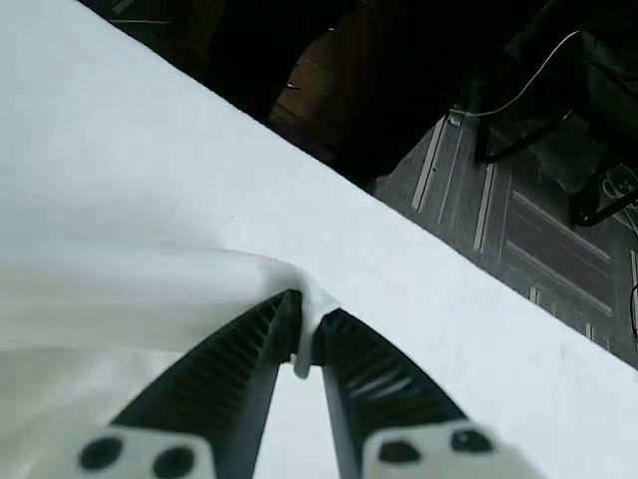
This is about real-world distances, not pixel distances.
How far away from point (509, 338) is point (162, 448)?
25.3 centimetres

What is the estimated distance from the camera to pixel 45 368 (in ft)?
0.538

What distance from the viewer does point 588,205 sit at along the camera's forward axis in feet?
4.611

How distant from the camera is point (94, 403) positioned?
0.541ft

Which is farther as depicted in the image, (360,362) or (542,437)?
(542,437)

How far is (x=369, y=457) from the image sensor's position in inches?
2.91

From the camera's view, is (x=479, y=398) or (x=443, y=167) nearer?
(x=479, y=398)

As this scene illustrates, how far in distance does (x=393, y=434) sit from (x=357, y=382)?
0.018 m

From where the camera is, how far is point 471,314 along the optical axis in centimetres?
27.4

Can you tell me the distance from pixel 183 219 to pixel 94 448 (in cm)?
15.8

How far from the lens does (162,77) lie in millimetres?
256

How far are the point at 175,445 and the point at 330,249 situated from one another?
0.182 meters

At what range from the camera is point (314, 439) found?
205 millimetres

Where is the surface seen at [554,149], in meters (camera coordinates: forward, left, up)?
(1.479, -0.784, 0.273)

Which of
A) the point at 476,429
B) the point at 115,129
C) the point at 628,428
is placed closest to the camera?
the point at 476,429

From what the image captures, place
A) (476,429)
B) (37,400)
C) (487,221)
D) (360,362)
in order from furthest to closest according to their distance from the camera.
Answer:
(487,221), (37,400), (360,362), (476,429)

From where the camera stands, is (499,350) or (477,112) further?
(477,112)

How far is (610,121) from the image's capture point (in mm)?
1173

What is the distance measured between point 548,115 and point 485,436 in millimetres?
1512

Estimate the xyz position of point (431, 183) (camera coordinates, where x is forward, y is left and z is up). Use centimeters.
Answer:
(120.1, -31.1, 13.3)

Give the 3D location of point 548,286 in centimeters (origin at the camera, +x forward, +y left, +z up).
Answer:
(122.6, -63.4, -14.5)

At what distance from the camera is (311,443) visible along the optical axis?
0.669 ft

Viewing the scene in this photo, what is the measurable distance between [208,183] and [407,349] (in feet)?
0.455
